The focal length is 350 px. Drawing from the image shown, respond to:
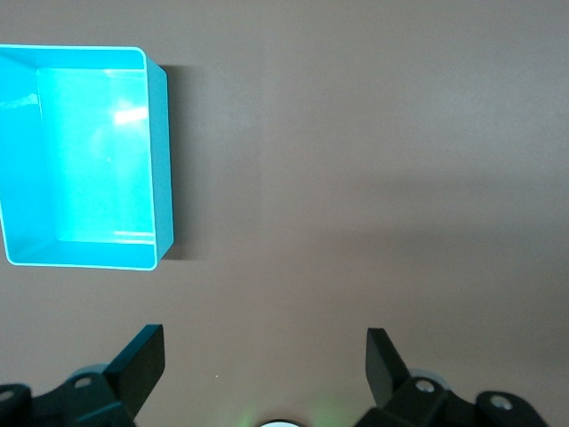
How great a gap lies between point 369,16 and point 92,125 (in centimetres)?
49.2

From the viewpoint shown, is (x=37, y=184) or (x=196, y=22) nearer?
(x=196, y=22)

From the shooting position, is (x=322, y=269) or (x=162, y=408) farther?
(x=162, y=408)

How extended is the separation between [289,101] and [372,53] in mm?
152

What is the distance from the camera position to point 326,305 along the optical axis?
0.642m

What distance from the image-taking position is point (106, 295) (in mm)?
652

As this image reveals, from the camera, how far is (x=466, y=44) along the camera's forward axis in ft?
1.777

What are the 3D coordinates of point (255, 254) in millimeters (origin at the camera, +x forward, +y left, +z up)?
(626, 57, -68)

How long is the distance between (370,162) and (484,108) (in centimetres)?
20.2

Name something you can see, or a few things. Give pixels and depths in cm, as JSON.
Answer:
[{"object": "teal bin", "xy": [85, 156], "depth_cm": 59.9}]

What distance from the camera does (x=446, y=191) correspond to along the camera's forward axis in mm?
592

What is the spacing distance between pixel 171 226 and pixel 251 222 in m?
0.141

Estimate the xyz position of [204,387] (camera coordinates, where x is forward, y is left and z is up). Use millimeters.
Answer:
(688, 165, -341)

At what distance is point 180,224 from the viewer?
61.8 centimetres

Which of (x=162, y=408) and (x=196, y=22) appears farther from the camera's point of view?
(x=162, y=408)

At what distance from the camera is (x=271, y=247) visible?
62.2 cm

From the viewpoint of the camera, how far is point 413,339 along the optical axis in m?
0.651

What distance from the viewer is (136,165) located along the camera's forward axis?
60.0cm
